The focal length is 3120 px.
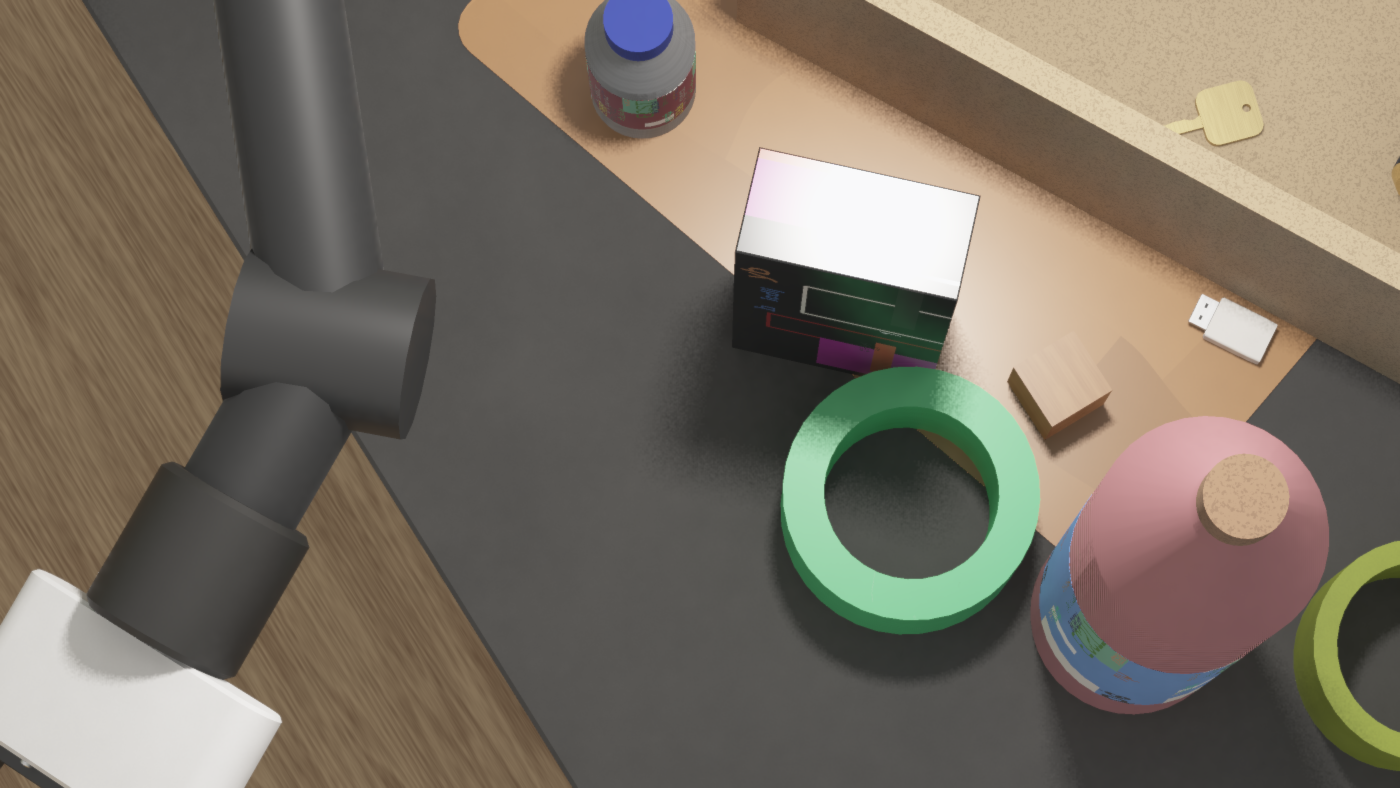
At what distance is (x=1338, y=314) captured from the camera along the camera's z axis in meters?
1.36

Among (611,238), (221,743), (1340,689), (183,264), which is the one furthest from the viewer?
(183,264)

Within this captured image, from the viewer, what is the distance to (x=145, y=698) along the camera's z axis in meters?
1.18

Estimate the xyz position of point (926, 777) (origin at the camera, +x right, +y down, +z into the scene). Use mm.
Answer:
(100, 169, 1374)

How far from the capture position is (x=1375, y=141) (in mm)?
1428

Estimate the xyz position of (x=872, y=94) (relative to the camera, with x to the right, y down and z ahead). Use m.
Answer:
(0.079, -0.138, 1.435)

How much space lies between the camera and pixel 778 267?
124.9 centimetres

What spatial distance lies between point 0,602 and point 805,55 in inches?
37.70

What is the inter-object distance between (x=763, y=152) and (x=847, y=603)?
21.3 centimetres

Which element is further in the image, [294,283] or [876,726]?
[876,726]

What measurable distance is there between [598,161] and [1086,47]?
0.23m

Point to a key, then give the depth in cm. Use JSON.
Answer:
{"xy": [1224, 114], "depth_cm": 142.7}

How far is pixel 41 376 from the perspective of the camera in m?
2.20

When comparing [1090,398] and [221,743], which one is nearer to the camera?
[221,743]

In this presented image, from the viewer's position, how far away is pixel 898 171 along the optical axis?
1.43 meters

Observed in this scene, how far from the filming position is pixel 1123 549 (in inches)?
45.01

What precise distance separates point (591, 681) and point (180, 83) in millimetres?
336

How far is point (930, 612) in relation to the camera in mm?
1340
